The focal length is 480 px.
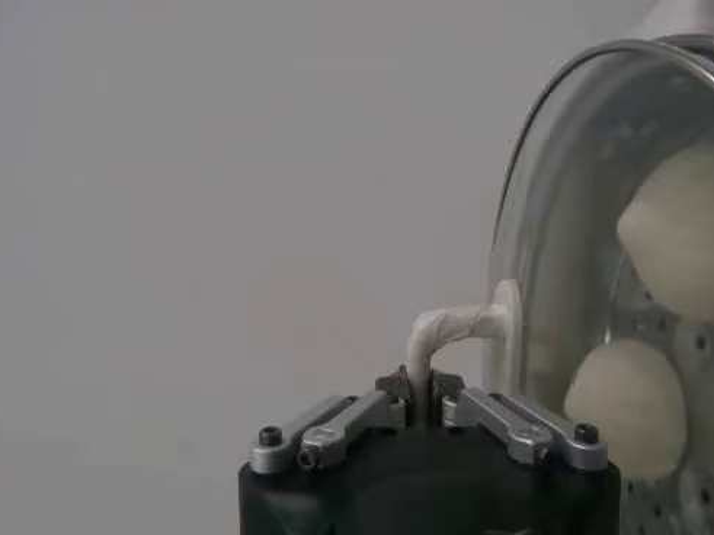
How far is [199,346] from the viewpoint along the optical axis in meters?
0.493

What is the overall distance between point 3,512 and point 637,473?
0.561m

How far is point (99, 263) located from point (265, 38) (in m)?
0.289

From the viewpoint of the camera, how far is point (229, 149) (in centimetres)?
50.6

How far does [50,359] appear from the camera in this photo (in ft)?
1.613

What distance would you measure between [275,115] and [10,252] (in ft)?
0.978

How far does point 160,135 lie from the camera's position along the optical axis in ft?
1.662

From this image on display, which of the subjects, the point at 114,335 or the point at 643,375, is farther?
the point at 114,335

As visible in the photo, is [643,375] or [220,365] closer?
[643,375]

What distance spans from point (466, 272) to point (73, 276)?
39.8 cm

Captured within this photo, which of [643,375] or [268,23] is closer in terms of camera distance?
[643,375]

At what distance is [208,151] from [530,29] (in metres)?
0.367

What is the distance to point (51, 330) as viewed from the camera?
1.619 ft

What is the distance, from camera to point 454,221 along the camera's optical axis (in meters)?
0.496

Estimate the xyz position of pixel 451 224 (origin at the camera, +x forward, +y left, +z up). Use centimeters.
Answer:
(49.5, -9.9, 4.5)

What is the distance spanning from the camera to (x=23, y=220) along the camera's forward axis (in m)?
0.501

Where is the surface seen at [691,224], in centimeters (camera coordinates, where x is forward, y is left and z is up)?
(22.0, -16.2, 2.1)

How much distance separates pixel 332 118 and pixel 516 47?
0.702 ft

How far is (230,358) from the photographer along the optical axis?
49.2cm

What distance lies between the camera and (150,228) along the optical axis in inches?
19.69

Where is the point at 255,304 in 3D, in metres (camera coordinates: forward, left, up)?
(0.495, 0.103, -0.038)
